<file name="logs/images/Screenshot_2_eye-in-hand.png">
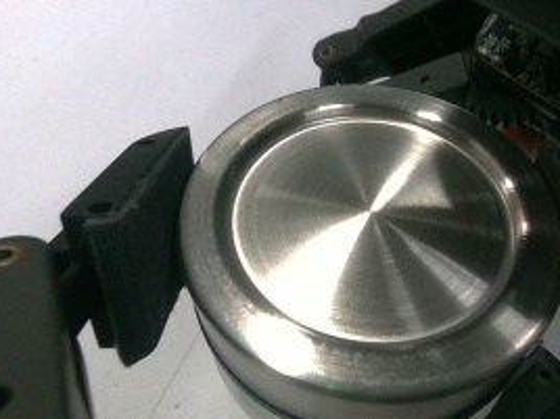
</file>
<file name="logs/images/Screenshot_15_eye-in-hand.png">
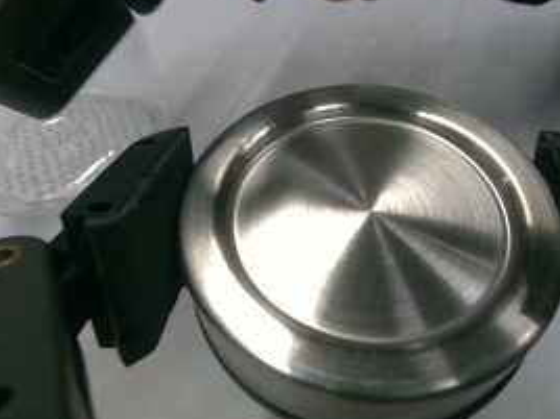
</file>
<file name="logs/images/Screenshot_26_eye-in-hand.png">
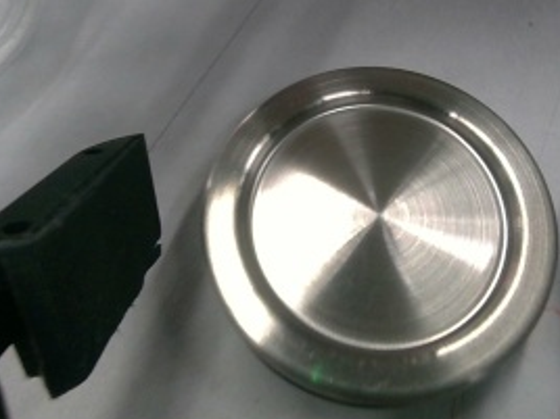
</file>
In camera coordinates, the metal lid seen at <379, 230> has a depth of 0.089 m.
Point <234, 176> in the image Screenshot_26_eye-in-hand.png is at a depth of 0.094 m.
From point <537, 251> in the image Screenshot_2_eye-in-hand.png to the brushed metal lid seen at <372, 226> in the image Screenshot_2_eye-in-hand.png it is 0.029 m.
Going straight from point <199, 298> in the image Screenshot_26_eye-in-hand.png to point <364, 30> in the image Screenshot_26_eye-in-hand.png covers 0.088 m.
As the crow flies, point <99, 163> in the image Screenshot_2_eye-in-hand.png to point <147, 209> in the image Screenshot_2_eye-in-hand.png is 0.219 m.
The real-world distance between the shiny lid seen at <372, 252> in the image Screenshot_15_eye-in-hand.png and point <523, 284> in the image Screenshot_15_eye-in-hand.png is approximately 0.025 m.
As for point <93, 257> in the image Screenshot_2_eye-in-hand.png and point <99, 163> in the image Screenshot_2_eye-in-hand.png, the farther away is point <99, 163> in the image Screenshot_2_eye-in-hand.png.
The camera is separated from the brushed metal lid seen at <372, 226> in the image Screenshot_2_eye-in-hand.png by 0.080 m.
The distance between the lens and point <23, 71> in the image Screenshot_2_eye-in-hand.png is 0.321 m.
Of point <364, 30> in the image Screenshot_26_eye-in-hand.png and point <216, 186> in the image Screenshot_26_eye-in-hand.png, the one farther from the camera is point <364, 30> in the image Screenshot_26_eye-in-hand.png.
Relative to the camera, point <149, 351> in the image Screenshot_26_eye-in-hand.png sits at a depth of 0.101 m.
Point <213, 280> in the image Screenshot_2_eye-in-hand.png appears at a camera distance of 0.076 m.
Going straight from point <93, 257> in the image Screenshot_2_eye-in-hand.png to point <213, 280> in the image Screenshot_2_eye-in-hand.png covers 0.019 m.
